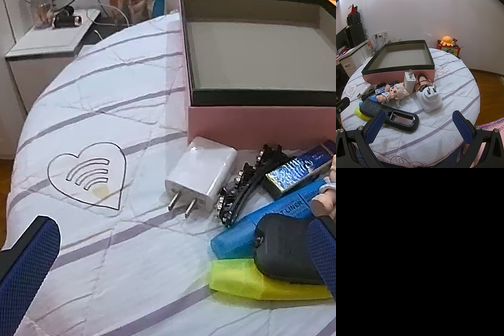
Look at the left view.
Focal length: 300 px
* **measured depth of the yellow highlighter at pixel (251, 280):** 15.2 centimeters.
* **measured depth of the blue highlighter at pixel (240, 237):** 17.5 centimeters.
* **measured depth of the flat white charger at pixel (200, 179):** 20.4 centimeters.
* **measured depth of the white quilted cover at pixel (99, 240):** 18.5 centimeters.
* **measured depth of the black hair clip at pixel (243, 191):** 20.0 centimeters.
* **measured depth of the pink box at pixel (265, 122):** 23.0 centimeters.
